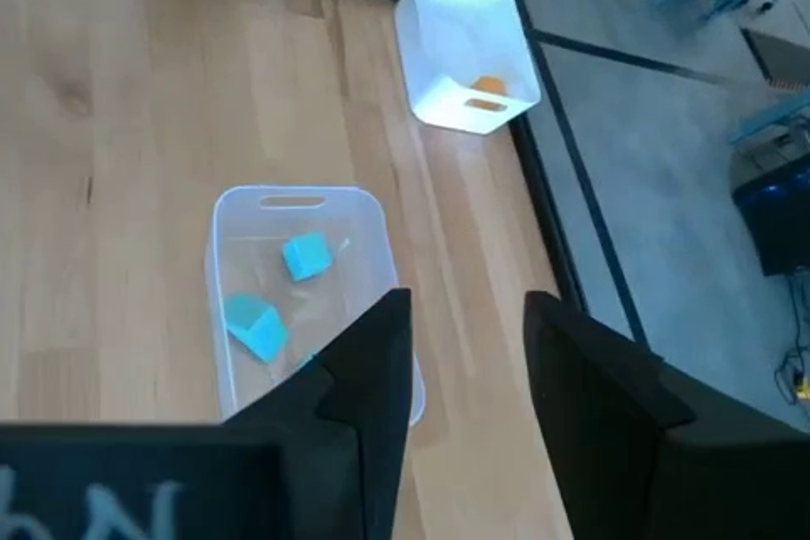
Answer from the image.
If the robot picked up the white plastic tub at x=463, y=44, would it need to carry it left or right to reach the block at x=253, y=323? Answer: left
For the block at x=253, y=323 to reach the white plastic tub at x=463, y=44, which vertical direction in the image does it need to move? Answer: up
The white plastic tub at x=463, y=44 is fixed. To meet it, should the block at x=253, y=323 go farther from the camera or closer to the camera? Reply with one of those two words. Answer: farther
